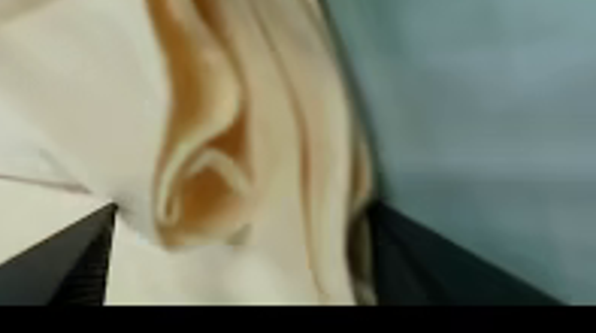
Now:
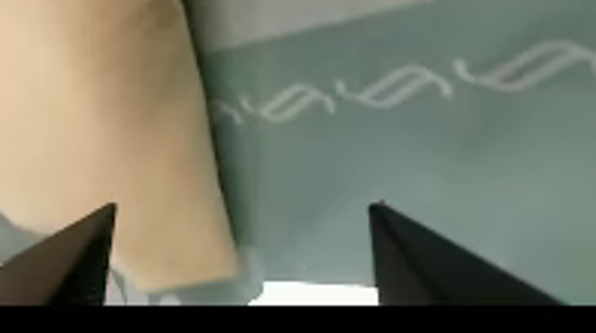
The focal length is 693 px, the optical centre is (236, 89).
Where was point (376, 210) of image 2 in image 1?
on the gripper
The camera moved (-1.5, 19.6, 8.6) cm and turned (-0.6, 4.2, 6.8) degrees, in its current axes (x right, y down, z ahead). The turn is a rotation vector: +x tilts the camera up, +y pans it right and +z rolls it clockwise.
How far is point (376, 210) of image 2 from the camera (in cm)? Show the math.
Same point in image 1: it moves with the camera, so can't triangulate
Depth ≈ 19.0 cm
